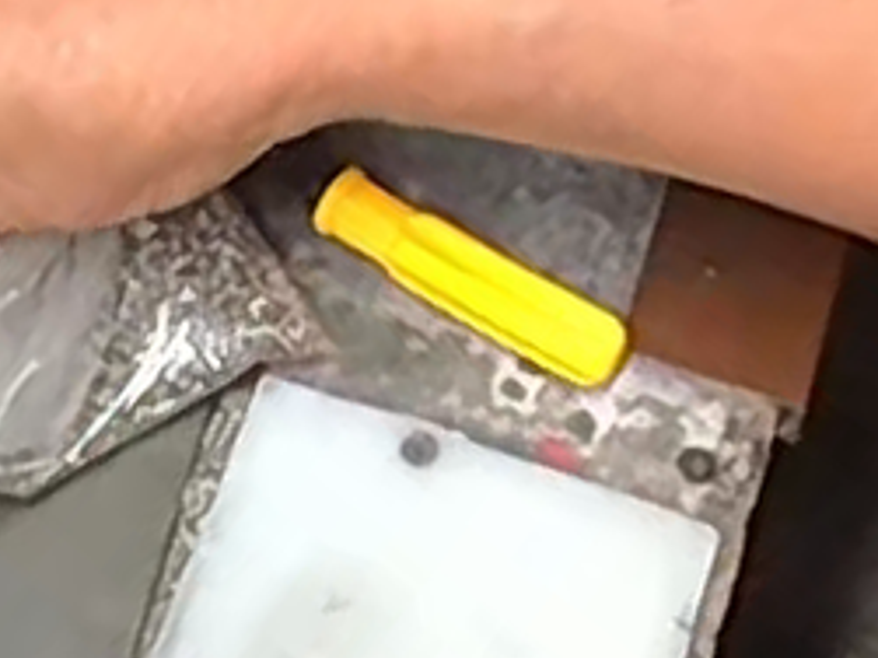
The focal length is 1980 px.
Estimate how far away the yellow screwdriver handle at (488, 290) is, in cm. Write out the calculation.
Endpoints: (317, 198), (622, 367)
True size ≈ 7.2 cm
Size in pixels = sqrt((622 - 317)^2 + (367 - 198)^2) = 349 px
Distance from the camera = focal length * true size / size in pixels = 1980 * 7.2 / 349 = 40.8 cm
